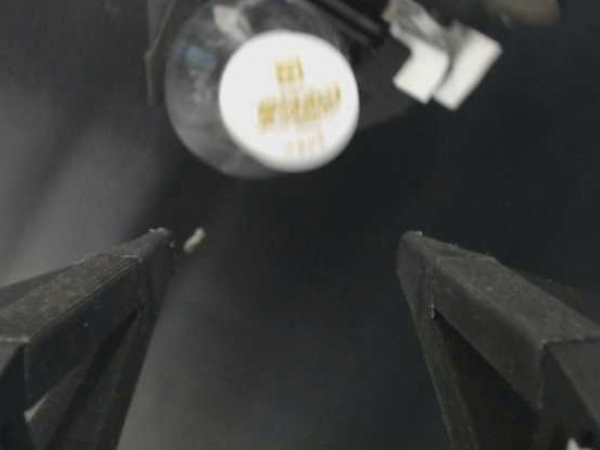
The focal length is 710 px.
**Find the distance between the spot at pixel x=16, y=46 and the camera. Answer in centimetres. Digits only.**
33.1

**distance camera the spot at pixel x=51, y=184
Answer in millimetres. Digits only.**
346

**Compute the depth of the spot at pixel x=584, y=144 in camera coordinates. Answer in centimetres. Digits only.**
39.3

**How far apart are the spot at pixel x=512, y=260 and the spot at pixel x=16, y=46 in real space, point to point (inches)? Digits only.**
11.1

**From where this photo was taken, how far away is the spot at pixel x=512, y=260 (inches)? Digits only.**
15.7

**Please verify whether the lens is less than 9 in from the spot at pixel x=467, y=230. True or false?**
False.

